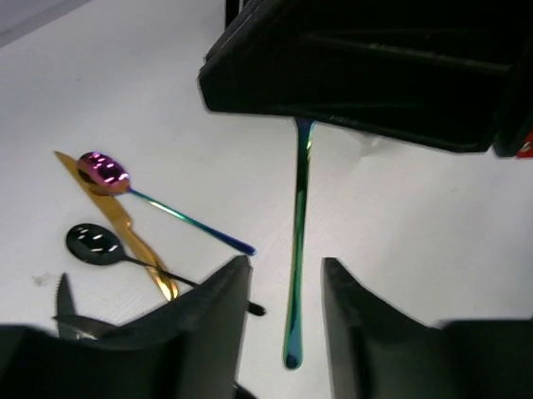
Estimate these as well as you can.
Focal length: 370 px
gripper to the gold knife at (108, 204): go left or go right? left
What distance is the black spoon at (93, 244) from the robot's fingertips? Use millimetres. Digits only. 286
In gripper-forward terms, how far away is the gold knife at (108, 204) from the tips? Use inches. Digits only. 7.1
